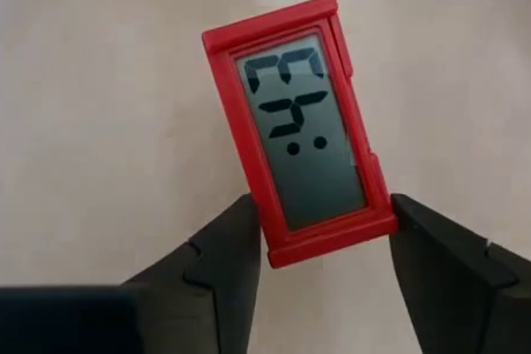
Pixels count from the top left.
the red timer located at (279, 52) longest visible dimension = 6 cm
the red timer located at (279, 52) observed depth = 10 cm
the red timer located at (279, 52) physical width = 3 cm
